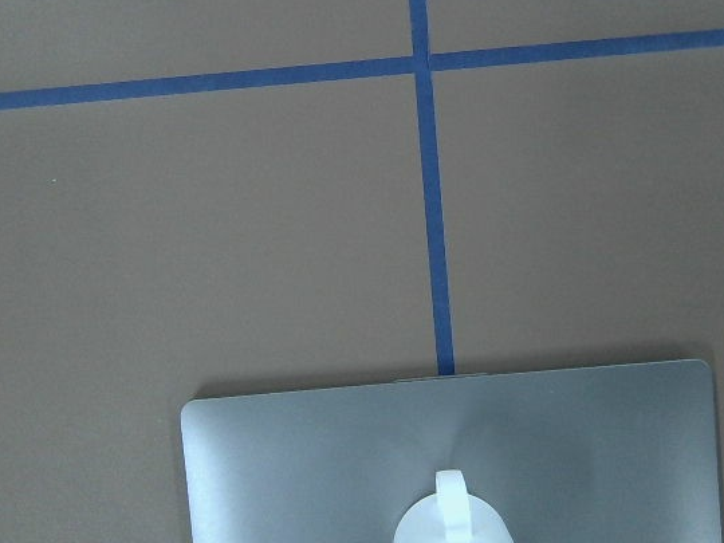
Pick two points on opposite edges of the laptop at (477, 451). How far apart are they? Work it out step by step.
Physical span ≈ 31.0 cm
Edge pixels: (184, 451), (717, 451)
Apparent span = 717 − 184 = 533 px
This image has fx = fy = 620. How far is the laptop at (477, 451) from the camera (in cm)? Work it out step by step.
Distance from the camera = focal length × physical span / apparent span = 620 × 31.0 / 533 = 36.1 cm
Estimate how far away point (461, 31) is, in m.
0.361
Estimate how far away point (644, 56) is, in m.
0.359
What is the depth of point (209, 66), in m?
0.366
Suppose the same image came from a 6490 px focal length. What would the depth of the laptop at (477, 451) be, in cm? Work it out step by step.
Distance from the camera = focal length × physical span / apparent span = 6490 × 31.0 / 533 = 377.5 cm
